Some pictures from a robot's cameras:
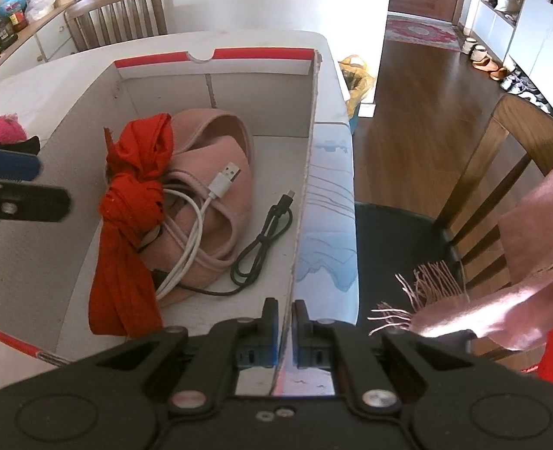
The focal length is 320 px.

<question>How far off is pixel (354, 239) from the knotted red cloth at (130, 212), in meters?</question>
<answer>0.184 meters.</answer>
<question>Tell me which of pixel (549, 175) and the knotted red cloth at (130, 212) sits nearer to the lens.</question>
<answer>The knotted red cloth at (130, 212).</answer>
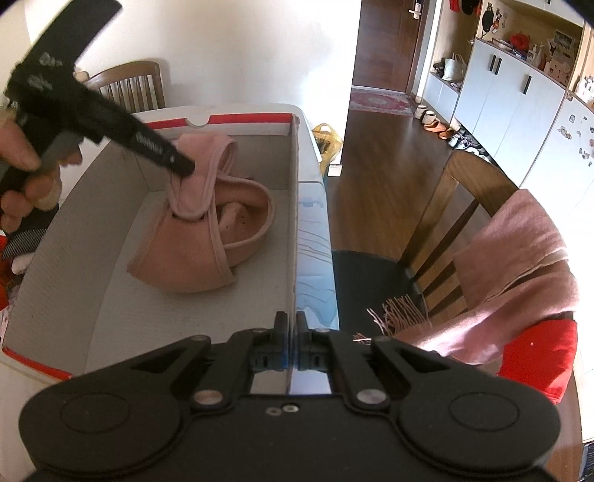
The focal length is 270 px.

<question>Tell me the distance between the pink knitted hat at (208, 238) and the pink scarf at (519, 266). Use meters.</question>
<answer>0.412 meters.</answer>
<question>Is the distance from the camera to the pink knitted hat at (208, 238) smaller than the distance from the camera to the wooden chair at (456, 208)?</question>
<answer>Yes.</answer>
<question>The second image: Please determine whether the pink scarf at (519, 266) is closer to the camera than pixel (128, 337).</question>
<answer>No.</answer>
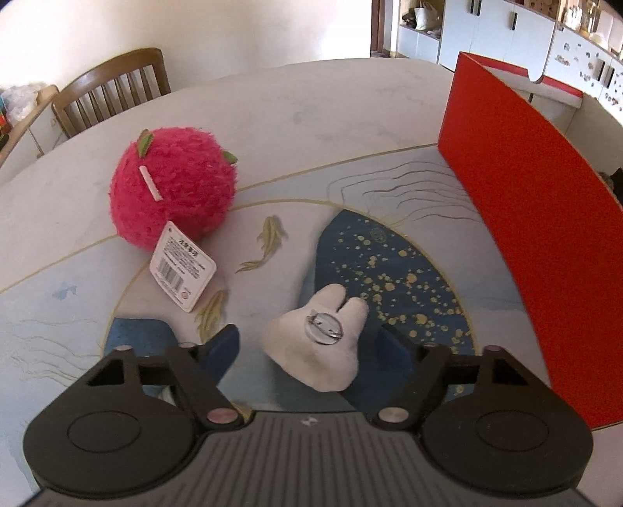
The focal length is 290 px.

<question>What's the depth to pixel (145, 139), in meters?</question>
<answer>0.151 meters.</answer>
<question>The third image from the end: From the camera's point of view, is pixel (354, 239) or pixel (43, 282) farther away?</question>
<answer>Pixel (354, 239).</answer>
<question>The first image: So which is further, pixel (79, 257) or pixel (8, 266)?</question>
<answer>Pixel (79, 257).</answer>
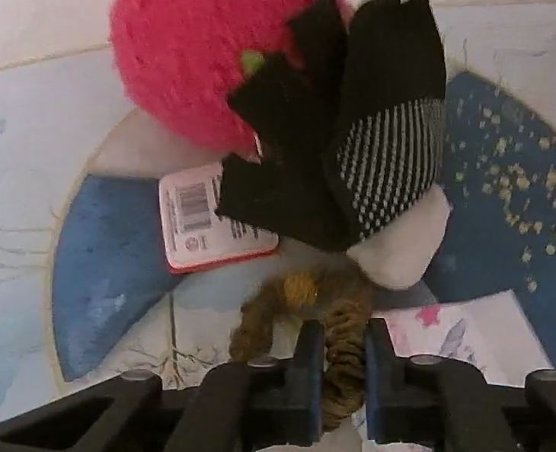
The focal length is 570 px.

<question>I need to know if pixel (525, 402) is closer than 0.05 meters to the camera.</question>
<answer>No.</answer>
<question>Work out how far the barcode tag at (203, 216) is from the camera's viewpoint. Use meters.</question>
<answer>0.231 meters.</answer>
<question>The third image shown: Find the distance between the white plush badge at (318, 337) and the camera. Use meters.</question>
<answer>0.134 meters.</answer>
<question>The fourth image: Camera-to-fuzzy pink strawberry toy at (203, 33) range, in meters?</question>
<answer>0.189 meters.</answer>
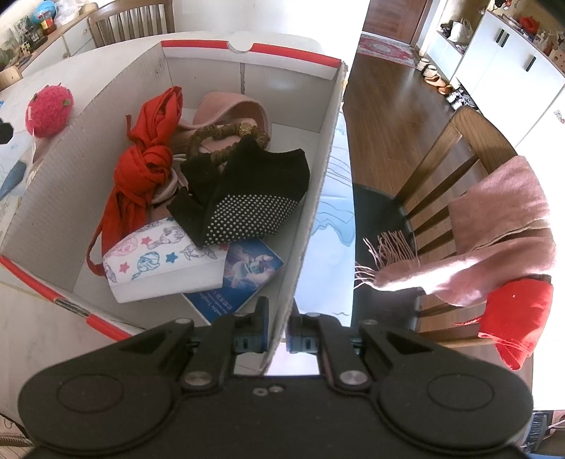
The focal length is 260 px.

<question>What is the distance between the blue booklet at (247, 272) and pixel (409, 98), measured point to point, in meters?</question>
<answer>2.042 meters.</answer>
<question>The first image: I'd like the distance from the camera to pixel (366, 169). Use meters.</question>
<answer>1.299 meters.</answer>
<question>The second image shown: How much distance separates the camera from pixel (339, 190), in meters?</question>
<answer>1.482 meters.</answer>
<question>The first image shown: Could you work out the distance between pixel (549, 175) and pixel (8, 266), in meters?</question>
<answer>0.584 meters.</answer>
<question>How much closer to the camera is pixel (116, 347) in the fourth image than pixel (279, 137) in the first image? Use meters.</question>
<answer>0.133 meters.</answer>
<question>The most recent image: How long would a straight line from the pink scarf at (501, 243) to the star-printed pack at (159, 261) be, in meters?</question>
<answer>0.460 meters.</answer>
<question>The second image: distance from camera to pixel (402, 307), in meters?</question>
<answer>0.585 meters.</answer>
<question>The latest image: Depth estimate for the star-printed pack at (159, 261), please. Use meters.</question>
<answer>0.177 meters.</answer>
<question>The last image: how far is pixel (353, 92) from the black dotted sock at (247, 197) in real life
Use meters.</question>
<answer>1.716 meters.</answer>
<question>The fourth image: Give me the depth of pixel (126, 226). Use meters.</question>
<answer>0.232 meters.</answer>
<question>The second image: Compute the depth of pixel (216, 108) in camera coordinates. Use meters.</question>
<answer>0.510 meters.</answer>
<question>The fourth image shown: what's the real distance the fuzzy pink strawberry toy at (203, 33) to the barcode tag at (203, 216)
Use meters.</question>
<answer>0.075 meters.</answer>
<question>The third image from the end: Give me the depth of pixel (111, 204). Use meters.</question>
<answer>0.163 meters.</answer>
